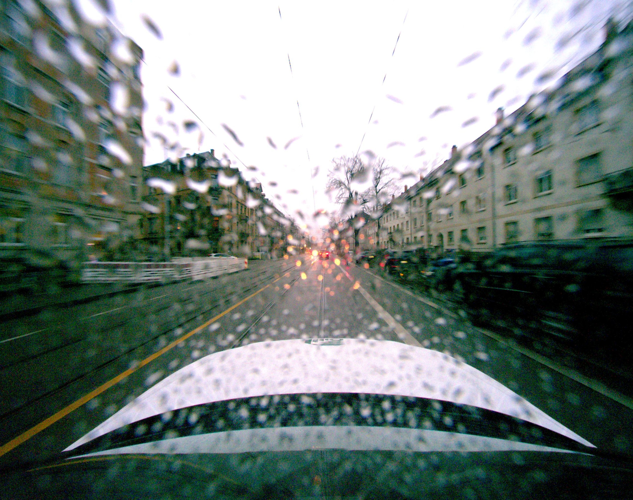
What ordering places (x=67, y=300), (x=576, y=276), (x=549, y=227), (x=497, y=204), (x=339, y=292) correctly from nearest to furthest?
(x=576, y=276)
(x=339, y=292)
(x=67, y=300)
(x=549, y=227)
(x=497, y=204)

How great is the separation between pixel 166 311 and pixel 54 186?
38.9 feet

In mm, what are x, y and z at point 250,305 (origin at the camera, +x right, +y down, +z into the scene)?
(-2038, 1624, 6856)

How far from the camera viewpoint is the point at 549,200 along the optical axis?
51.1 ft

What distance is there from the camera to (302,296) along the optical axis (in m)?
8.01

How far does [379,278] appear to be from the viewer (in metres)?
13.4

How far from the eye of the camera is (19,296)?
854 cm

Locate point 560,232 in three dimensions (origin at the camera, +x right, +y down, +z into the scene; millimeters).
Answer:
(15030, -1017, 14890)

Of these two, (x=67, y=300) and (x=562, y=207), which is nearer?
(x=67, y=300)

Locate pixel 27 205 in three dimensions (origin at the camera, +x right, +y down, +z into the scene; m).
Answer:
(-16.93, -2.45, 13.65)

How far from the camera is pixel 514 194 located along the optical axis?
18685mm

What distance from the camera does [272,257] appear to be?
50.0m

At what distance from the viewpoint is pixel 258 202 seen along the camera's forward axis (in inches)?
2466

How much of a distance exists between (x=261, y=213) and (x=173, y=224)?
51.6 metres

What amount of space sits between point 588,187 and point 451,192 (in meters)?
14.5

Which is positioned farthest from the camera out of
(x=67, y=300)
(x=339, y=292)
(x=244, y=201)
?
(x=244, y=201)

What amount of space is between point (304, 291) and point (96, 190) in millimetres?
19261

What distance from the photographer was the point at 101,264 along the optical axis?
1100cm

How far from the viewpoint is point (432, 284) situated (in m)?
9.41

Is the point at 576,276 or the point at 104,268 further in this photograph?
the point at 104,268

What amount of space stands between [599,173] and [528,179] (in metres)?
4.39

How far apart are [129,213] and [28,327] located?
44.3ft
